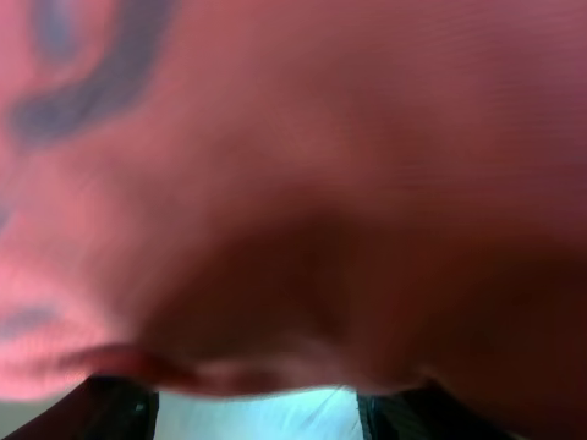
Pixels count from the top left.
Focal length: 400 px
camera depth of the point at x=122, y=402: 67 mm
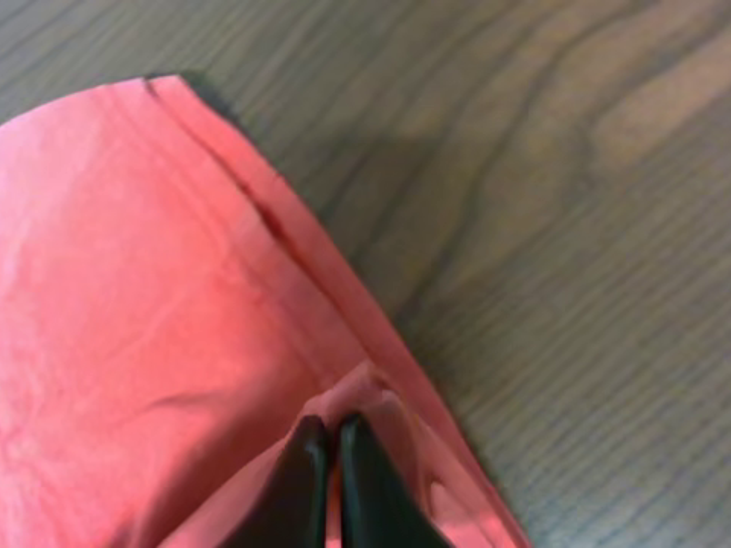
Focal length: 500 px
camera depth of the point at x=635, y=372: 149 mm
